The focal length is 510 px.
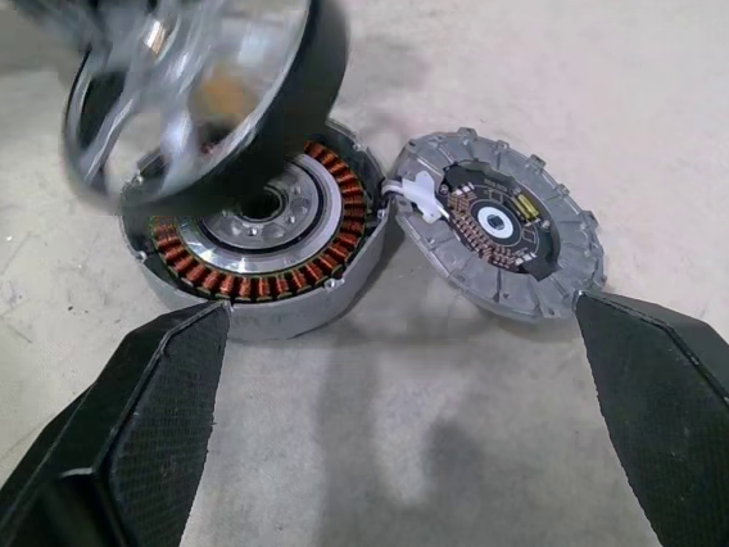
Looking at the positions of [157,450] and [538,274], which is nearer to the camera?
[157,450]

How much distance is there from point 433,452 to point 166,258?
110 mm

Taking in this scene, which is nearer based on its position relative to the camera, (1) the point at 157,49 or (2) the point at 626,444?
(2) the point at 626,444

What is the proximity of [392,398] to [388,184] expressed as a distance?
0.076 metres

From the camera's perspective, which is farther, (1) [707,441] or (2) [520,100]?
(2) [520,100]

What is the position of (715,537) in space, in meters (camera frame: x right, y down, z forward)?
(0.044, 0.033, 0.063)

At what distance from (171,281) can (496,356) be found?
0.118 meters

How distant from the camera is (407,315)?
19.4 cm

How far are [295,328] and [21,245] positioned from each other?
4.81 inches

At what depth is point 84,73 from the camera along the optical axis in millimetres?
140

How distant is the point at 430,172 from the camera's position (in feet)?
0.652

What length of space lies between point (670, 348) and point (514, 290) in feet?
0.343

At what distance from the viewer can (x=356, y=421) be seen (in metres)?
0.170

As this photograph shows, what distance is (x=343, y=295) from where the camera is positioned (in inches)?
6.70

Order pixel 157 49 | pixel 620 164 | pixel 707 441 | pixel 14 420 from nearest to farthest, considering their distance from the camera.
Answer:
pixel 707 441 < pixel 157 49 < pixel 14 420 < pixel 620 164

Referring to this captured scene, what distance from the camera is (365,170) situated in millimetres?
197

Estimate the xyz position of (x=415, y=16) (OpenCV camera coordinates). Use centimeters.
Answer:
(3.1, -15.7, 30.7)

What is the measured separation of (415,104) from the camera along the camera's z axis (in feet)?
0.857

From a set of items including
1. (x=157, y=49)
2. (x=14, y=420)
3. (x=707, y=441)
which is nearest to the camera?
(x=707, y=441)

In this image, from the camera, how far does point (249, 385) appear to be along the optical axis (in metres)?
0.175

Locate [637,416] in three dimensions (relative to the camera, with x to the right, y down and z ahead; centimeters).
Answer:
(4.4, 2.3, 8.1)

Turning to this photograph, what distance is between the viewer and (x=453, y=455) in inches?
6.53

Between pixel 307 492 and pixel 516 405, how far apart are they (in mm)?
77
